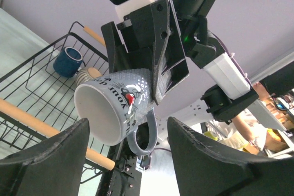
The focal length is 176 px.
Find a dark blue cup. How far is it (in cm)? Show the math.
Location: (68, 61)
Edges: (60, 75), (76, 49)
Apparent size = √((76 - 60)² + (75 - 49)²) = 31 px
Actual size ≈ 11.5 cm
Depth = focal length · actual size / apparent size = 176 · 11.5 / 31 = 65.3 cm
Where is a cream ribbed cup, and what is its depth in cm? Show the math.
Location: (88, 74)
Edges: (76, 78), (96, 69)
Apparent size = √((96 - 76)² + (78 - 69)²) = 22 px
Actual size ≈ 8.3 cm
Depth = focal length · actual size / apparent size = 176 · 8.3 / 22 = 66.4 cm
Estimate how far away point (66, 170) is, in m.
0.093
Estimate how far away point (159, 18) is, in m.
0.202
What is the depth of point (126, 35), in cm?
26.2
